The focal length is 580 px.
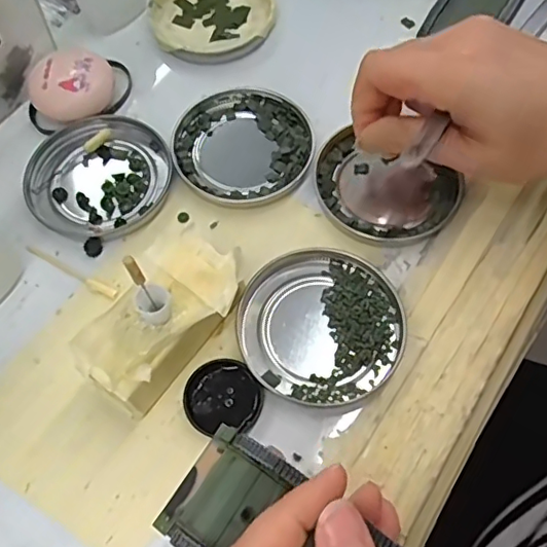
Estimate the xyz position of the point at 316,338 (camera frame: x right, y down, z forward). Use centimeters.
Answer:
(2.1, 3.2, 28.3)

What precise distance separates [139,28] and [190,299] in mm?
209

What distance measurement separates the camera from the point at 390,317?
0.940ft

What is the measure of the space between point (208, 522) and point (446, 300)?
0.524 feet

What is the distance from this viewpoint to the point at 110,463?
0.856ft

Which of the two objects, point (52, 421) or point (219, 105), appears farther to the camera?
point (219, 105)

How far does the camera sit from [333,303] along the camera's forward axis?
0.952 ft

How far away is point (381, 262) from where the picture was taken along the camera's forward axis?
0.301 metres

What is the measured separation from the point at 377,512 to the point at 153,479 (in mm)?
100

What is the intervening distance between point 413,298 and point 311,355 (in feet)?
0.197

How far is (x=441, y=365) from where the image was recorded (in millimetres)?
276

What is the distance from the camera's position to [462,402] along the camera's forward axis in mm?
268

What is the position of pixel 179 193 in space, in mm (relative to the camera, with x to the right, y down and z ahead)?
(-52, -44, 318)

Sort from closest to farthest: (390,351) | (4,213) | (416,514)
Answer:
1. (416,514)
2. (390,351)
3. (4,213)

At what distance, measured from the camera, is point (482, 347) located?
0.279m

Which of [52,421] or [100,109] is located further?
[100,109]

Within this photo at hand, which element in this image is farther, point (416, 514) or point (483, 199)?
point (483, 199)

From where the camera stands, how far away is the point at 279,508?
185mm

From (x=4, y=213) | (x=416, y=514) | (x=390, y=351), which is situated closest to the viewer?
(x=416, y=514)

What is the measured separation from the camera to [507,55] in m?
0.241

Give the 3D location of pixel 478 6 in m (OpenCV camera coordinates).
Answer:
(0.129, -0.168, 0.364)

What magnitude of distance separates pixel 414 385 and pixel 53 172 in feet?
0.745

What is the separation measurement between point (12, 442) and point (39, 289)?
0.077 metres
